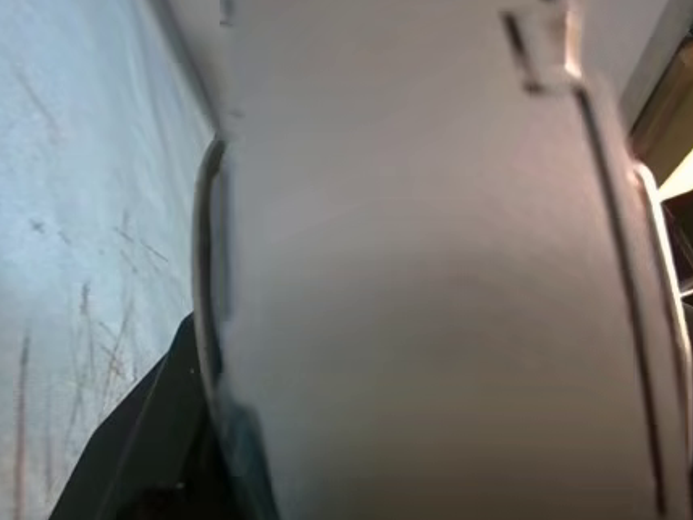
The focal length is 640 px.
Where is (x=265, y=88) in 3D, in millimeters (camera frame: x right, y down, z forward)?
(-8, -18, 66)

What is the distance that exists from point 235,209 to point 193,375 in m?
0.025

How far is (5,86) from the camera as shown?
180mm

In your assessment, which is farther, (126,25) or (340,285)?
(126,25)

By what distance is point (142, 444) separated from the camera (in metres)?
0.067

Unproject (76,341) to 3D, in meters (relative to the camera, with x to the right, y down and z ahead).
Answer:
(-0.071, 0.022, 0.171)

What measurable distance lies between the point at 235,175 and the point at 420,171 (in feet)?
0.060

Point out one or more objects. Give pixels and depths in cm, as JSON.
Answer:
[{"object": "motor housing", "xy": [438, 293], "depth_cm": 5.8}]

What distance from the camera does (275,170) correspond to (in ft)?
0.204

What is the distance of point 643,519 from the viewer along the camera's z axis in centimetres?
6.0

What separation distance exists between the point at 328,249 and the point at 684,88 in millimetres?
866

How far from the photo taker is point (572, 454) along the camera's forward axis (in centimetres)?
5.8

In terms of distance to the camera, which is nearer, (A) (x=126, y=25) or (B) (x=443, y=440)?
(B) (x=443, y=440)

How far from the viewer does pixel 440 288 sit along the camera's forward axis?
58mm

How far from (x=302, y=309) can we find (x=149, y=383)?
35 millimetres

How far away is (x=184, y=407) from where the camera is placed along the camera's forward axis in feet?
0.235

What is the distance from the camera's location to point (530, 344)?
57 millimetres
